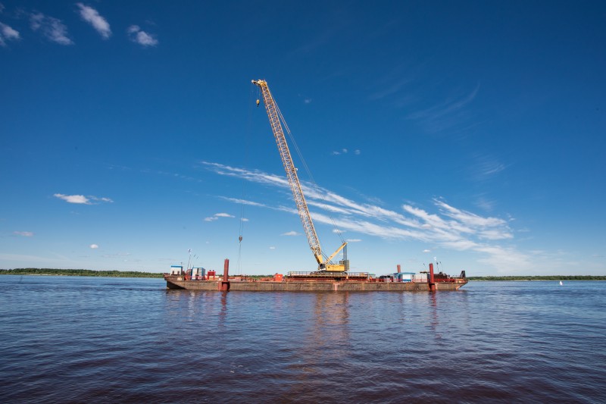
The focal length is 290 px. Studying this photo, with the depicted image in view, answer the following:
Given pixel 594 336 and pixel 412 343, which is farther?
pixel 594 336

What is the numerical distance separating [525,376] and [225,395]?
14.3 meters

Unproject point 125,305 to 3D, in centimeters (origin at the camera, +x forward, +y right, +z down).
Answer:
(4778, -2910, 1688)

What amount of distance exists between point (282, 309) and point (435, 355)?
86.5 ft

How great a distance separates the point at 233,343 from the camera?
20.5 m

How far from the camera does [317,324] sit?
28.9 metres

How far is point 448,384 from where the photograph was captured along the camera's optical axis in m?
12.9

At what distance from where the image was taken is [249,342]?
20688mm

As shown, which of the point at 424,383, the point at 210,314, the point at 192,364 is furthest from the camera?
the point at 210,314

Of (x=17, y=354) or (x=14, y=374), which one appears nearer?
(x=14, y=374)

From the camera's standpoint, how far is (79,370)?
14789 millimetres

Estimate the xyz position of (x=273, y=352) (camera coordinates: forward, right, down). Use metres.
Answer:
(17.81, -1.78, 9.21)

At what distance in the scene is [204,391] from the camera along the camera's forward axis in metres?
11.8

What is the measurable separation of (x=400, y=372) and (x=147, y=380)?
11.9 metres

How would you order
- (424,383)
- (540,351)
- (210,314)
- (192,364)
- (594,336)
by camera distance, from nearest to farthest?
(424,383), (192,364), (540,351), (594,336), (210,314)

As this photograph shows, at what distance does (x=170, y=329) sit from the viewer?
26.1 m

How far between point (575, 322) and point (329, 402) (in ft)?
121

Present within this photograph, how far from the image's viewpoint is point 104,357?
17.1m

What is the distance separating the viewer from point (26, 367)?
49.7 feet

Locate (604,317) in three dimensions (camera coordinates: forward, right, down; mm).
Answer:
(36250, 37518, 14310)

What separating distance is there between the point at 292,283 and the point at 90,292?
50.9 m

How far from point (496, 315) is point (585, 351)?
18.9m
